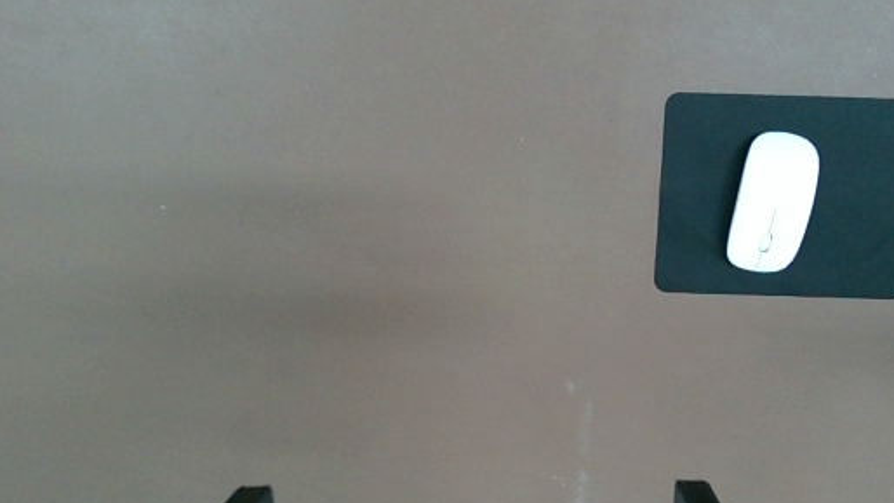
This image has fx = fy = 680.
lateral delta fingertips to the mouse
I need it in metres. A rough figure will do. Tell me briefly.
Just about 0.21 meters right.
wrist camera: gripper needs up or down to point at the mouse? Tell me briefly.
Camera frame says up.
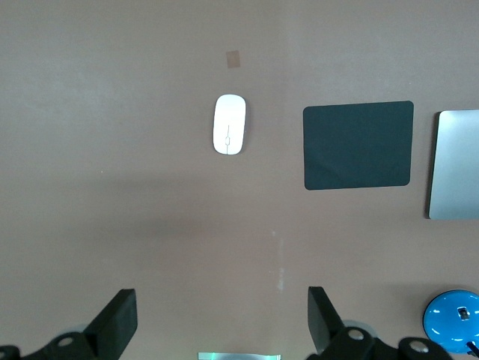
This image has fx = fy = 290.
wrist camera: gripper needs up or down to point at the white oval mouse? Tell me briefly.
Camera frame says up.
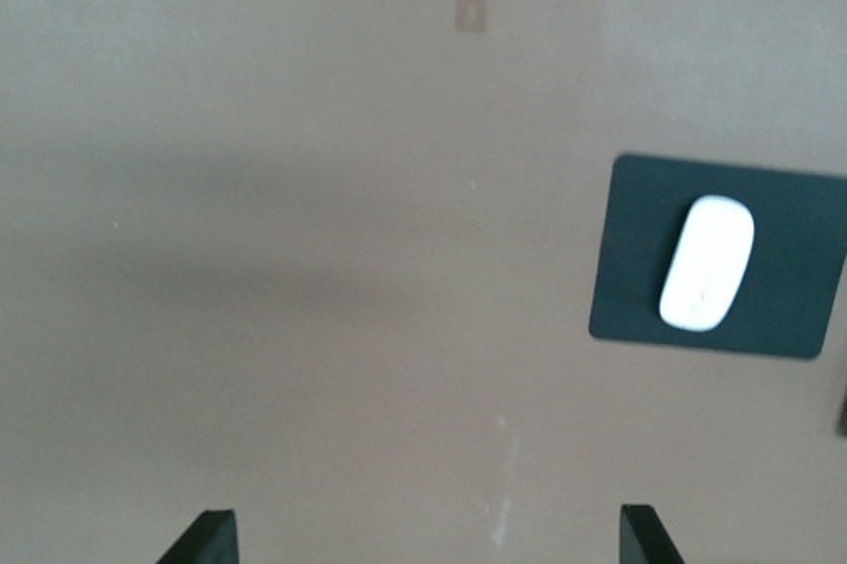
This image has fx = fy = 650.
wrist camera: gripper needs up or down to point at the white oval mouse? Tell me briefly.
Camera frame says up.
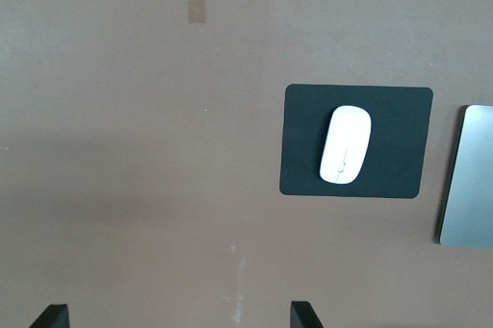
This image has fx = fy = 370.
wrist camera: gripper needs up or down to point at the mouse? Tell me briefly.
Camera frame says up.
